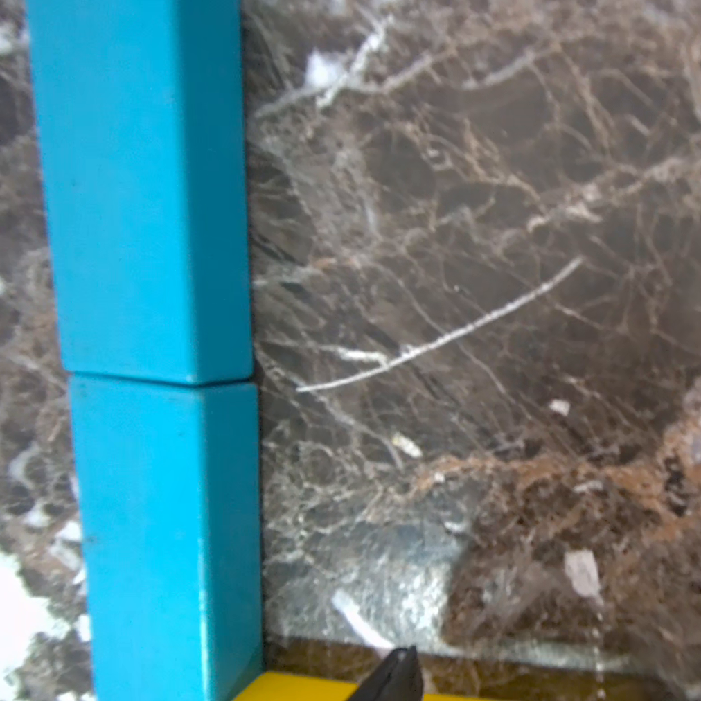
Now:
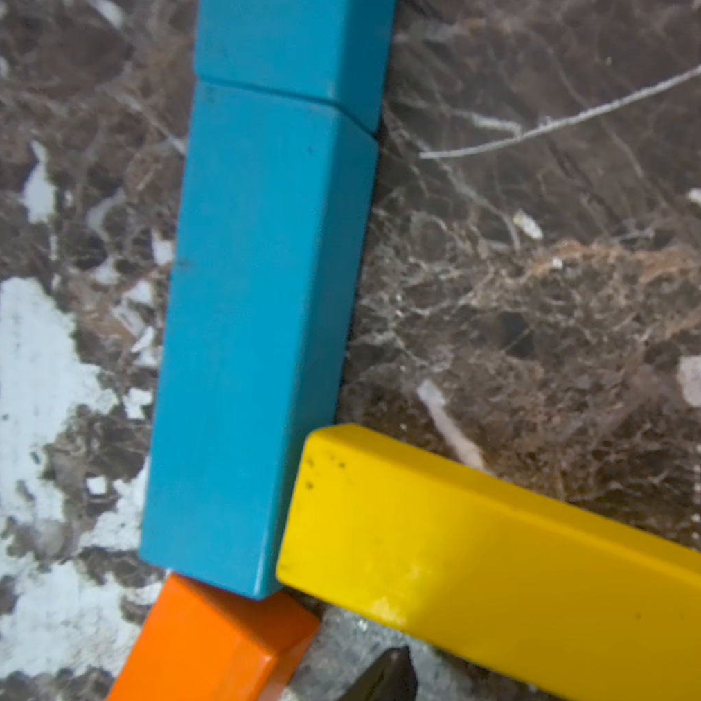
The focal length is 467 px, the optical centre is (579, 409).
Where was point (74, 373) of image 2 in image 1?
[27, 605]
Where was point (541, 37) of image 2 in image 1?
[390, 270]
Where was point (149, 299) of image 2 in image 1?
[79, 537]
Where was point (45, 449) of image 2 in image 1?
[16, 672]
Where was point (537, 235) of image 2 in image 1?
[417, 453]
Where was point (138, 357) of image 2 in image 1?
[80, 589]
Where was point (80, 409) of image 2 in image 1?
[39, 636]
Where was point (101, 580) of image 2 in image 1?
out of view
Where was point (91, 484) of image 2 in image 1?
[61, 699]
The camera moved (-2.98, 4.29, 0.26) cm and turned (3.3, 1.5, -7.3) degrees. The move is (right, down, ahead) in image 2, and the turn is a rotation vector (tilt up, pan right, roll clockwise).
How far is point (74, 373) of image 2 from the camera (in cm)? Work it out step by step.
In image 1: (27, 605)
Lens distortion: small, but non-square pixels can throw off triangulation
Depth ≈ 11.0 cm
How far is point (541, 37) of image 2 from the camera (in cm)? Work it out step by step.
In image 1: (390, 270)
Lens distortion: small, but non-square pixels can throw off triangulation
Depth ≈ 9.2 cm
